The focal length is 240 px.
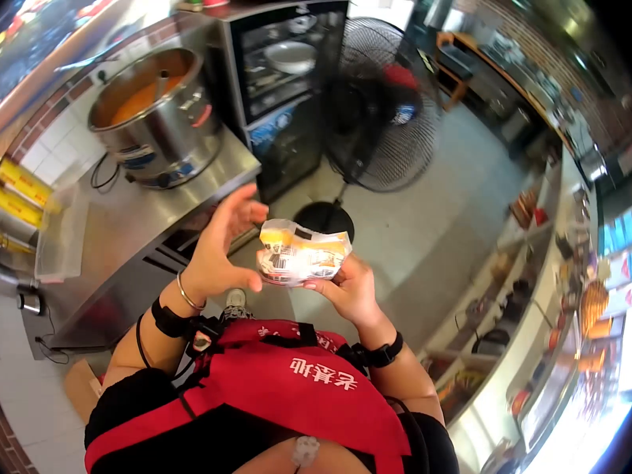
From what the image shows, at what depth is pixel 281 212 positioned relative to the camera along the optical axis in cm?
155.0

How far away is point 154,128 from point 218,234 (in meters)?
0.63

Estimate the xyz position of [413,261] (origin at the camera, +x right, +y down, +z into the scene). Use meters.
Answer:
(0.707, 0.175, 1.663)

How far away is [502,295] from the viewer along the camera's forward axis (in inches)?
42.68

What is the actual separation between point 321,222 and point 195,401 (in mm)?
1384

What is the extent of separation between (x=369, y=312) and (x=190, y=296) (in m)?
0.24

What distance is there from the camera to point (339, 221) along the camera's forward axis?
4.984 feet

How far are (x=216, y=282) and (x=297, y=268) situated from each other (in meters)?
0.10

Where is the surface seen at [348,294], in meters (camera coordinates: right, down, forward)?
(0.044, 0.078, 0.324)

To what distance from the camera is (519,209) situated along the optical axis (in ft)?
5.59

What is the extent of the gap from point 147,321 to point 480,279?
191.5 centimetres

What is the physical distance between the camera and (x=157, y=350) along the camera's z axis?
25.1 centimetres

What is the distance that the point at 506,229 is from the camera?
1648 mm

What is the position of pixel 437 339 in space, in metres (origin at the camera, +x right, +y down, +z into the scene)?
(0.798, 0.656, 1.334)

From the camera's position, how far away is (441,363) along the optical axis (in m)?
1.03

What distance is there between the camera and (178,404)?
0.16 m

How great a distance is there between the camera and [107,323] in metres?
1.08
